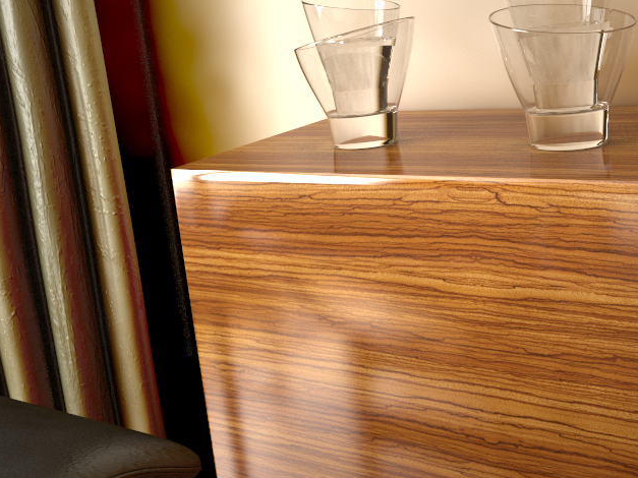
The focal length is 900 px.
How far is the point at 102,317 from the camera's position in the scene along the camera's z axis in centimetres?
164

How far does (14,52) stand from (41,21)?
0.07 metres

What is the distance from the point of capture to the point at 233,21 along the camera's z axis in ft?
5.13

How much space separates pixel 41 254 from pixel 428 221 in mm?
836

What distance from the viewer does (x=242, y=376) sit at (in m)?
1.16

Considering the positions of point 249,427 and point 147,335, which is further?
point 147,335

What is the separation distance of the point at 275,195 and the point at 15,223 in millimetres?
661

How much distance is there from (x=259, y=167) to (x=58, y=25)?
598 mm

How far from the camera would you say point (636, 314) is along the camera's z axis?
2.76 feet

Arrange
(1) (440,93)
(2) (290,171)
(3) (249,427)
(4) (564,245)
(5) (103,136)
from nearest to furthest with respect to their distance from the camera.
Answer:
1. (4) (564,245)
2. (2) (290,171)
3. (3) (249,427)
4. (1) (440,93)
5. (5) (103,136)

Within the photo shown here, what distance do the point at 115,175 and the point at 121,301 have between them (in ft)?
0.72

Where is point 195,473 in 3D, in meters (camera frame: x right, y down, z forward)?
(-0.10, 0.19, 0.73)

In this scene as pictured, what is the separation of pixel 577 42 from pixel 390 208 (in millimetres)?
258

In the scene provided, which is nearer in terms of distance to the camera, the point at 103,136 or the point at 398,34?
the point at 398,34

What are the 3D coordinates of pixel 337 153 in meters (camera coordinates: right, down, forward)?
(0.02, -0.11, 1.11)

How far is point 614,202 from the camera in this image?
82 centimetres

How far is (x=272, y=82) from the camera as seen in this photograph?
1554mm

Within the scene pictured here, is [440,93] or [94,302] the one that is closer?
[440,93]

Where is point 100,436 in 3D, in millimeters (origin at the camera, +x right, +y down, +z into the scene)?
(-165, 148, 692)

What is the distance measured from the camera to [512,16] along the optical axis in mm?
951

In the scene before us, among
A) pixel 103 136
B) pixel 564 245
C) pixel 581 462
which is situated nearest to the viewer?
pixel 564 245

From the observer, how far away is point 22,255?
1538 millimetres

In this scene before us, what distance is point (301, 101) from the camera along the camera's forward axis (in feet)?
5.02
